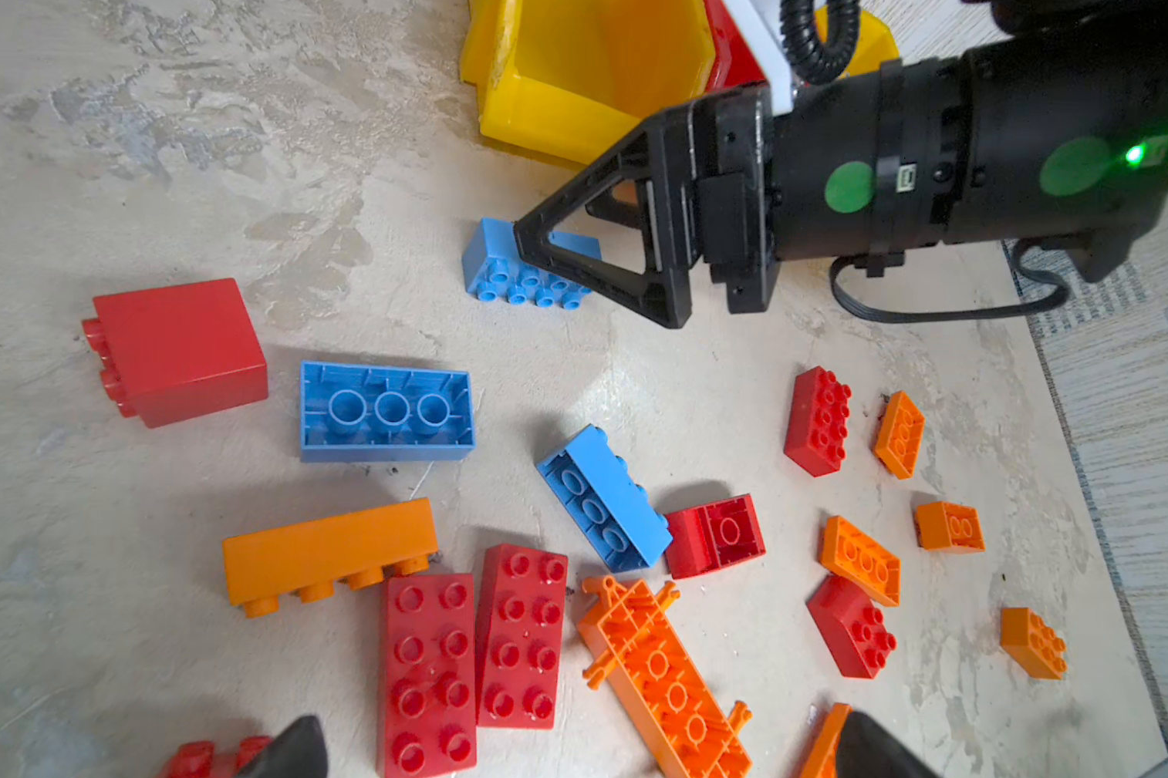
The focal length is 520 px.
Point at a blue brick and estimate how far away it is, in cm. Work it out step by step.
Location: (586, 476)
Edges: (566, 445), (650, 564)
Span in the image = sqrt((650 - 566)**2 + (564 - 445)**2) = 146 px
True span ~ 6.2 cm
Depth = focal length * true span / span in the image = 520 * 6.2 / 146 = 22.1 cm
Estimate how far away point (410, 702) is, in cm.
17.8
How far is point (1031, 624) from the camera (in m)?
0.401
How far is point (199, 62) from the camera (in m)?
0.220
